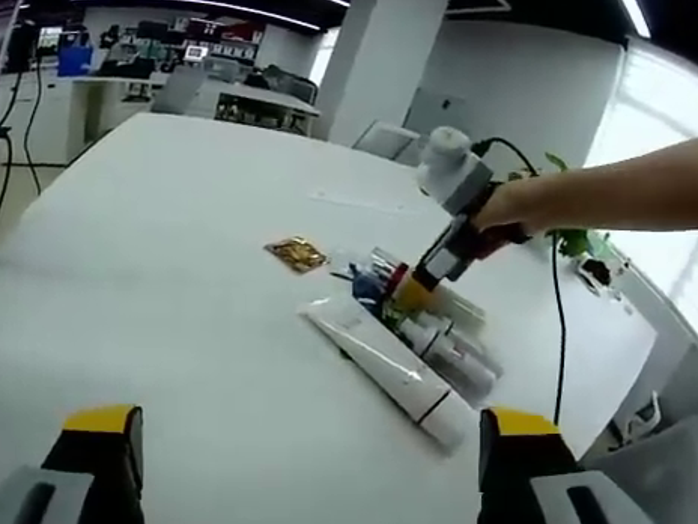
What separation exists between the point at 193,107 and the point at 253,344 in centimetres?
217.6

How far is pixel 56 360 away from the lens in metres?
0.153

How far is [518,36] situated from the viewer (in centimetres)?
236.7

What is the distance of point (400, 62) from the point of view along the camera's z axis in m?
2.635

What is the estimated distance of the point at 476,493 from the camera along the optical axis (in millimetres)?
198

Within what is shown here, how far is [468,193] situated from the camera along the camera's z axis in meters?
0.296

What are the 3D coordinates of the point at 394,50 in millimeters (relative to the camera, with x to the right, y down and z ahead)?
(494, -2010, 2535)

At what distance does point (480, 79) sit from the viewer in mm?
2832

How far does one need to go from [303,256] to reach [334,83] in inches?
115.53

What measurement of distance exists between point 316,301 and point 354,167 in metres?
0.684

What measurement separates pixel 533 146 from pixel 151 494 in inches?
123.98

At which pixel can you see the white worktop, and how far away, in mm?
(125, 301), 232 mm

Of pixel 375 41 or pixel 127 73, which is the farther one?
pixel 375 41

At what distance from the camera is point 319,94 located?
9.933 ft

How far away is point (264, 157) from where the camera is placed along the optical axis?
72.6cm

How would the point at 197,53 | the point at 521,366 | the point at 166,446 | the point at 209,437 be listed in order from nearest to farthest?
the point at 166,446 → the point at 209,437 → the point at 521,366 → the point at 197,53

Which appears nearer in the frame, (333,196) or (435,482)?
(435,482)

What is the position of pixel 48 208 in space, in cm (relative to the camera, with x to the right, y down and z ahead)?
(-39.6, -7.7, 27.7)
